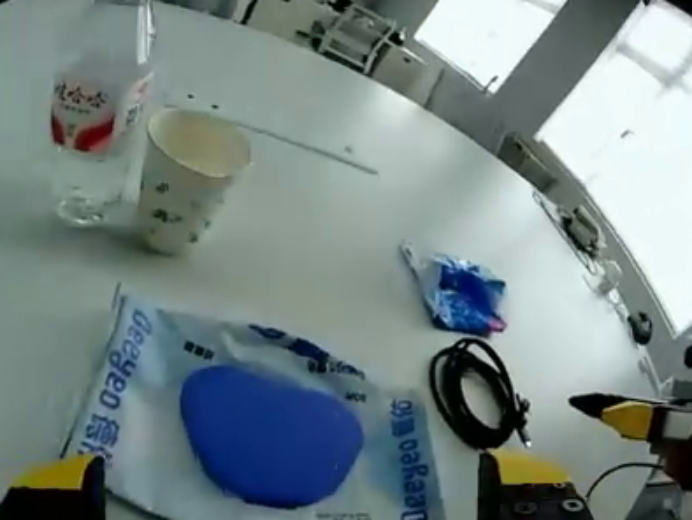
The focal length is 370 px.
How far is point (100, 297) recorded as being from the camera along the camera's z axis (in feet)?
0.600

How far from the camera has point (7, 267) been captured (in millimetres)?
154

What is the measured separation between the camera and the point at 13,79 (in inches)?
9.91

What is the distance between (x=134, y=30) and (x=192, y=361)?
0.179 meters

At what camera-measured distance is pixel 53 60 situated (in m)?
0.310

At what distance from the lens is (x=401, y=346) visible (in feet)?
0.987

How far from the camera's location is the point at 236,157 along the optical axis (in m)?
0.221

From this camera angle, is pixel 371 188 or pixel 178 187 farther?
pixel 371 188

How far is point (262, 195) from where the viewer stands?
33.2cm

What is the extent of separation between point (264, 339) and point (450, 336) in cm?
20.6

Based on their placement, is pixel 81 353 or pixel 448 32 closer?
pixel 81 353

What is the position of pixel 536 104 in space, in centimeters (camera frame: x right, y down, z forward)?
(155.1, -125.3, 250.7)

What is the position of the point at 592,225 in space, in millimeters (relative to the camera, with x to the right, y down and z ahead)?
(1066, -171, 1335)

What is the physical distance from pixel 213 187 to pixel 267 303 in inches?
3.75

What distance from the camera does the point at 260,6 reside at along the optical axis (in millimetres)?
2403

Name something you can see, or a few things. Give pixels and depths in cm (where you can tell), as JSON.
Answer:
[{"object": "blue wipes pack", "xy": [257, 441], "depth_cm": 17.0}, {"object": "paper cup", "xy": [178, 181], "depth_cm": 18.4}, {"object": "water bottle", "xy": [104, 92]}]

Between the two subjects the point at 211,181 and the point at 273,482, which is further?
the point at 211,181

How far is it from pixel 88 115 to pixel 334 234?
24.3 cm
